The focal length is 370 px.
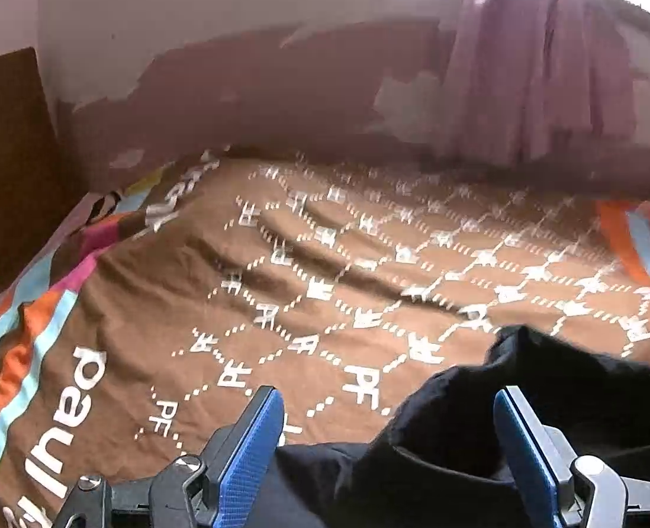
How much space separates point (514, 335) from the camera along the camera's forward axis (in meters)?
0.17

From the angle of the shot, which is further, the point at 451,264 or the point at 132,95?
the point at 132,95

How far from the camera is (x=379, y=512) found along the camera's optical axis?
13.8cm

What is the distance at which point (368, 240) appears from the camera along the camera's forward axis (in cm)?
46.2

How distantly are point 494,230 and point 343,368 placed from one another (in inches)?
14.13

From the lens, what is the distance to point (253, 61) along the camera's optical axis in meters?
0.68

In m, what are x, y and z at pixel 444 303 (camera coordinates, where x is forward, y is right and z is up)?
(0.349, 0.119, -0.040)

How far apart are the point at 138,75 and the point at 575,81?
95.4 centimetres

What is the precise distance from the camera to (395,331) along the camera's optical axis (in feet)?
1.02

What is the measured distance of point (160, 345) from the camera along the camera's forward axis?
1.105 ft

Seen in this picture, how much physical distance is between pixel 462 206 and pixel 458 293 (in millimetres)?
252

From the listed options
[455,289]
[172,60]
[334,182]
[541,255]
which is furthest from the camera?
[172,60]

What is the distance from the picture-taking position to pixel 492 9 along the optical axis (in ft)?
1.65

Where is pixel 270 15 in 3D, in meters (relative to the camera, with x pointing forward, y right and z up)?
(0.622, -0.135, 0.517)

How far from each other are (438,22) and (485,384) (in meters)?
0.73

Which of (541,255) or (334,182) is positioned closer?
(541,255)

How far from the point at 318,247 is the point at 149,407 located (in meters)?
0.26

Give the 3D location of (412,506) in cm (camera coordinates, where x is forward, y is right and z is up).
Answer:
(12.8, 3.4, -10.5)

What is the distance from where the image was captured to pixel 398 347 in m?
0.29

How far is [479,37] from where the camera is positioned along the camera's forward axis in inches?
21.24

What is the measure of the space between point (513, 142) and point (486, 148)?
0.06 metres

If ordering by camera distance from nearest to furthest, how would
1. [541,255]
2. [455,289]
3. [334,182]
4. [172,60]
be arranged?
[455,289]
[541,255]
[334,182]
[172,60]

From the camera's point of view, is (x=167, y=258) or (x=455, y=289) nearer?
(x=455, y=289)
